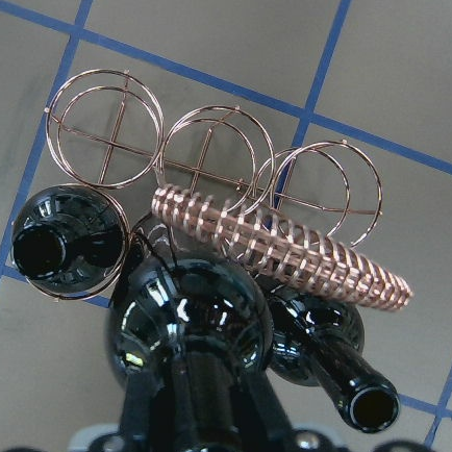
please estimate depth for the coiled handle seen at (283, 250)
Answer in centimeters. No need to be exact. 15 centimeters
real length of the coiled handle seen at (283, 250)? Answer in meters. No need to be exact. 0.09 meters
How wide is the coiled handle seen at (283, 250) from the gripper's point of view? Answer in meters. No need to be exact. 0.02 meters
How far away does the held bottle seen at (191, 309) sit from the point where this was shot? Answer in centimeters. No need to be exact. 18 centimeters
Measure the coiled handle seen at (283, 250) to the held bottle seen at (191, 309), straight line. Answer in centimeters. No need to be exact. 5 centimeters
